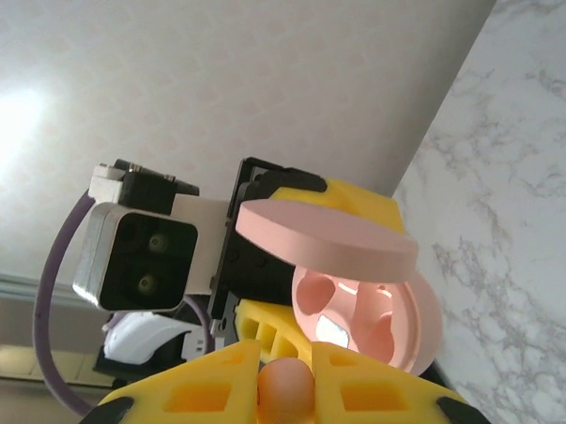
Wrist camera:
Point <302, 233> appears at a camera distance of 8.6 centimetres.
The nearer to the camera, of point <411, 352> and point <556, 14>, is point <411, 352>.
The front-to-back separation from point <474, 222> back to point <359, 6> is 9.7 centimetres.
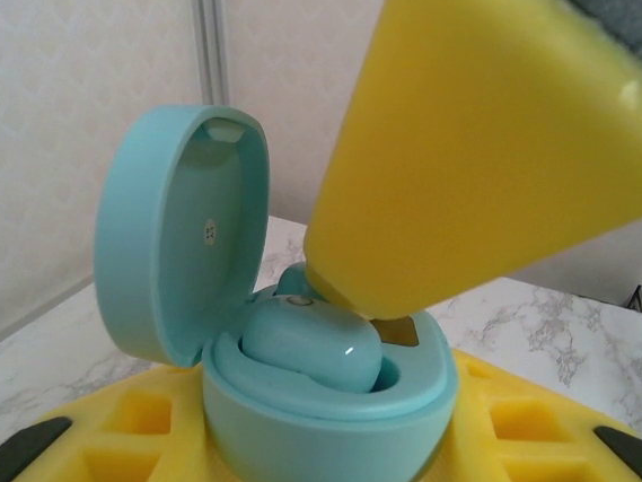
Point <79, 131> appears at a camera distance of 57.8 centimetres.
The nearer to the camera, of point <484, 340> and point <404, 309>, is point <404, 309>.
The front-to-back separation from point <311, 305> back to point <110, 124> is 55.1 centimetres.
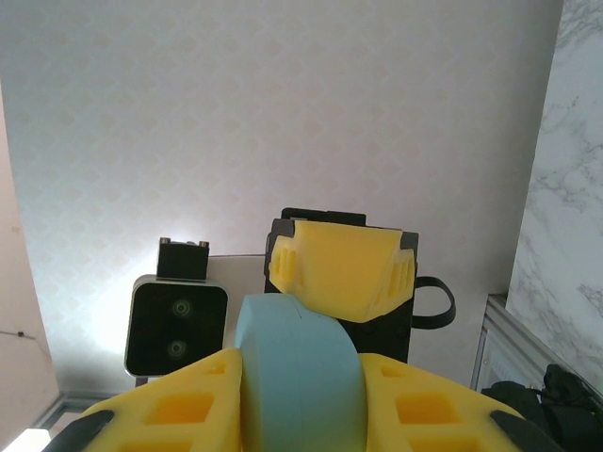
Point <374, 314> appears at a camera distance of 10.2 centimetres.
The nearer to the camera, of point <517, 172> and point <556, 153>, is point <556, 153>.
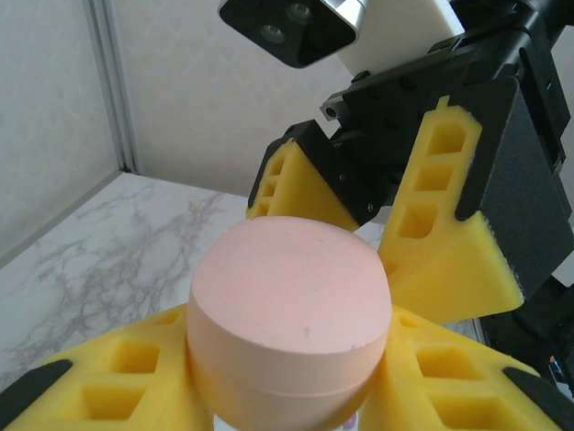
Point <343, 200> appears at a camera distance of 17.8 centimetres.
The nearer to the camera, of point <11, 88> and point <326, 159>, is point <326, 159>.
